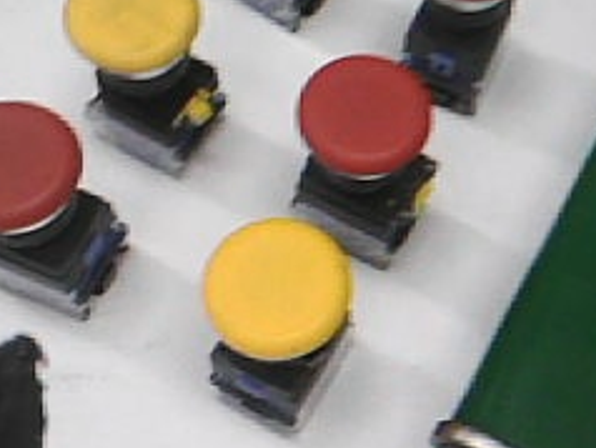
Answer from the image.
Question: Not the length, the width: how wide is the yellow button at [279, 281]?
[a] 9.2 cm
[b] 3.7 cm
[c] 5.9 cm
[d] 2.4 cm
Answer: b

